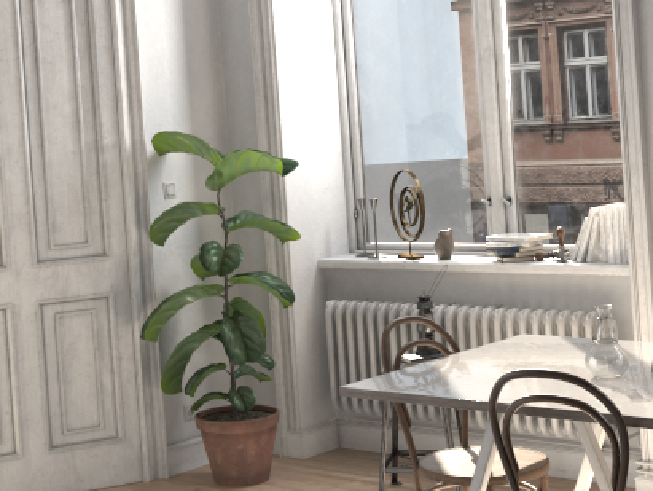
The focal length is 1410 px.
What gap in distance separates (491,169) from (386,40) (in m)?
0.88

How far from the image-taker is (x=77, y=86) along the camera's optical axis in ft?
21.1

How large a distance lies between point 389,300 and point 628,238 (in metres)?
1.48

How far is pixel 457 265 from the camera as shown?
6.54m

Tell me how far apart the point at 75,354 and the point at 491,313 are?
190 cm

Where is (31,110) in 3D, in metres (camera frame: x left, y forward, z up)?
(1.35, 6.35, 0.61)

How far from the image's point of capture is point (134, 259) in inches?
259

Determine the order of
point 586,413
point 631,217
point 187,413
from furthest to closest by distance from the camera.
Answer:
point 187,413
point 631,217
point 586,413

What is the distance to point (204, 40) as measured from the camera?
22.8 feet

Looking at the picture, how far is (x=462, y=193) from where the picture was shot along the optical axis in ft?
22.5

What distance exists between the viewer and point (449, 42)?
6.79 meters

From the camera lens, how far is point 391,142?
708cm

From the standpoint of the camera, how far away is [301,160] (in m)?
6.97

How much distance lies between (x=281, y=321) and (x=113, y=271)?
2.98 feet

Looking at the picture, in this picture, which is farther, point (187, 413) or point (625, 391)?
point (187, 413)

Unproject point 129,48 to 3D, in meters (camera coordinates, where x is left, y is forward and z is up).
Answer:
(0.92, 6.53, 0.92)

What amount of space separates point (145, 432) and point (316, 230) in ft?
4.28

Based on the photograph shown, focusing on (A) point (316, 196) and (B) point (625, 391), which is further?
(A) point (316, 196)

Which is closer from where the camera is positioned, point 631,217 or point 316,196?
point 631,217

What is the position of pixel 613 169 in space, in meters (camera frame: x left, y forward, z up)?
(-1.26, 6.33, 0.34)

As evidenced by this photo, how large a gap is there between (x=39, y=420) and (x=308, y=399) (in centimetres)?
135

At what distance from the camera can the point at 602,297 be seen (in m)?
6.18

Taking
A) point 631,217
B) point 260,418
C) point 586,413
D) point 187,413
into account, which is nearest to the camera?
point 586,413
